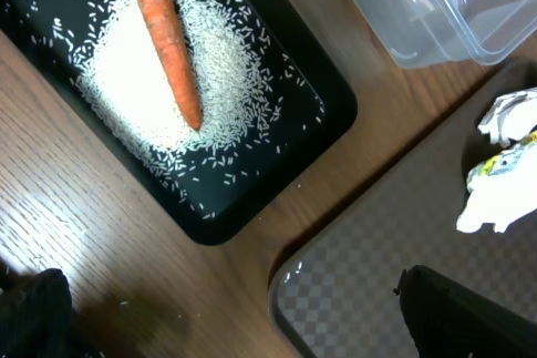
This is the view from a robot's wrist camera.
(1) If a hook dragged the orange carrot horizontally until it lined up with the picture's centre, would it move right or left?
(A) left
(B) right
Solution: B
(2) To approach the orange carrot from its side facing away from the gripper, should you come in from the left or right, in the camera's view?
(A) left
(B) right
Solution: A
